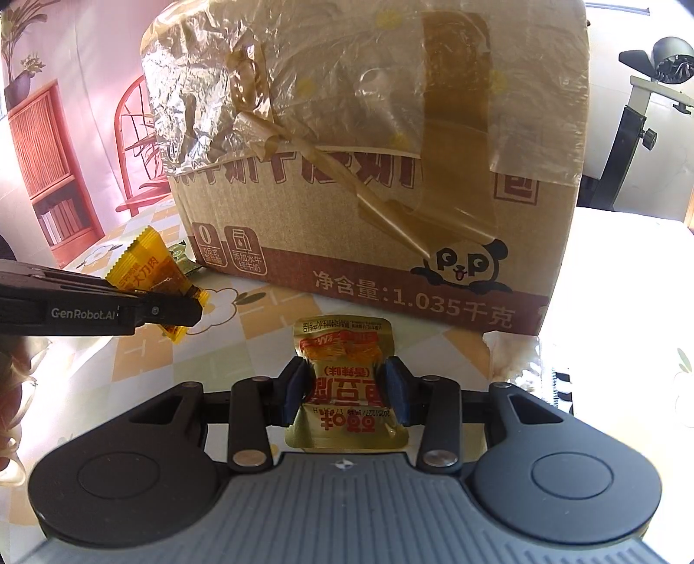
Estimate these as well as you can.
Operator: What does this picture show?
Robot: A black gripper holds a small gold and red packet on a patterned tabletop in front of a cardboard box, while another gripper at the left holds a yellow packet.
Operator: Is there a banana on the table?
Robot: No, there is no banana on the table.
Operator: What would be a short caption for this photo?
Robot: Grippers handling small snack packets
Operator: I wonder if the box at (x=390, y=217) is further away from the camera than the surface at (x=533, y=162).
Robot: Yes
